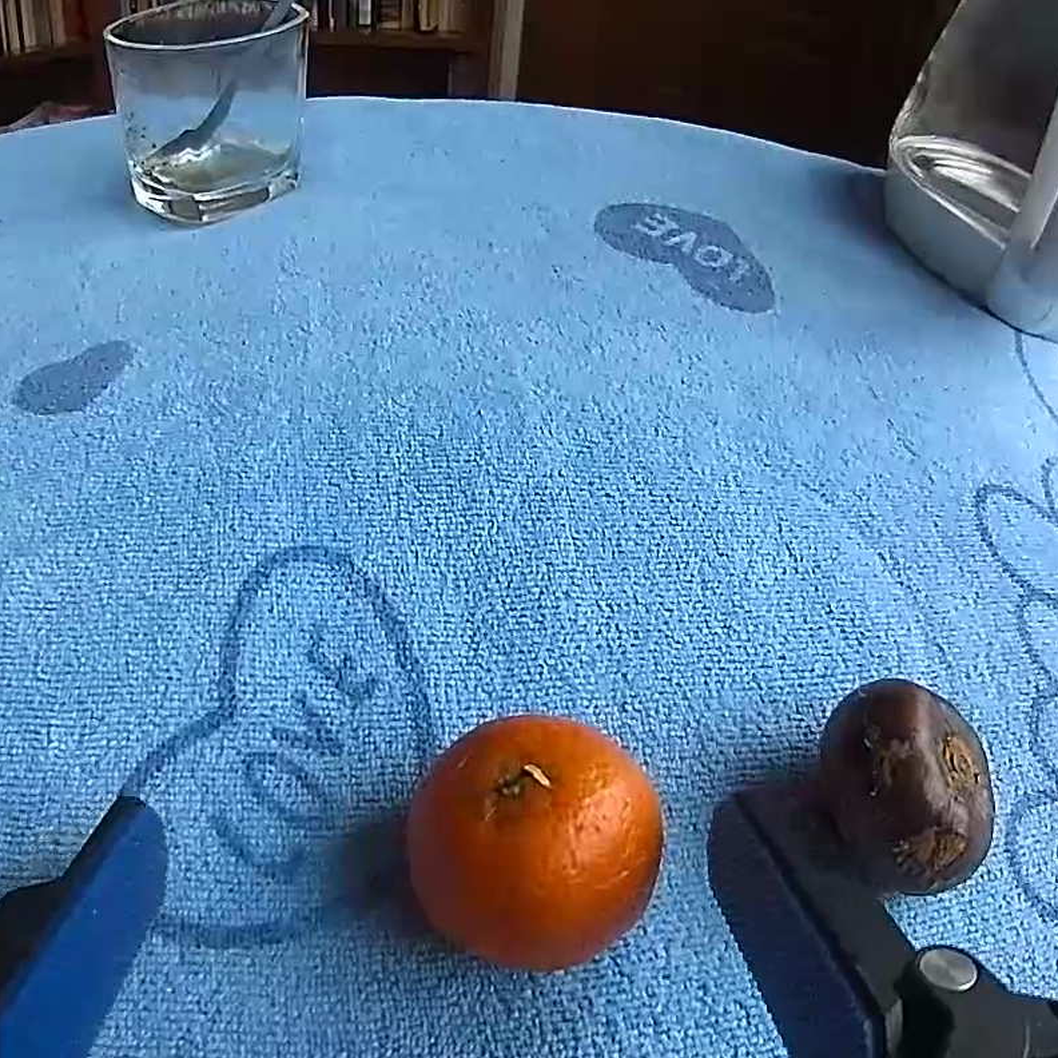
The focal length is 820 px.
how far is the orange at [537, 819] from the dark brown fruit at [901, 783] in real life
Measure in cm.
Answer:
6.2 cm
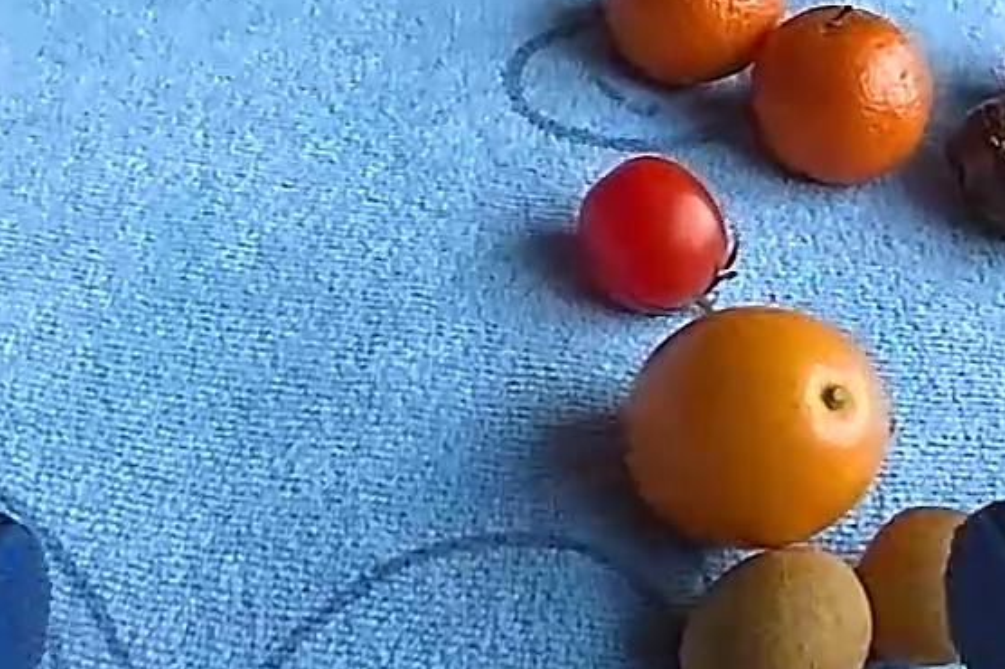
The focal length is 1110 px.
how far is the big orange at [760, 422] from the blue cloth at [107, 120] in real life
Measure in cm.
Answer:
14.6 cm
